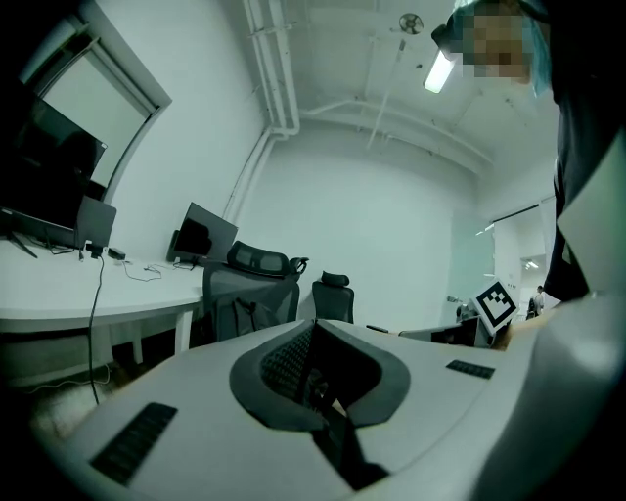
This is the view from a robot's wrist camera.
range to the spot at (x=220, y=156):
122.7cm
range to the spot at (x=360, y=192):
205.5cm
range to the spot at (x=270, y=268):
87.1cm
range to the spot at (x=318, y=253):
191.4cm
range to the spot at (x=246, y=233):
190.3cm
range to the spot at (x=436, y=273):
186.2cm
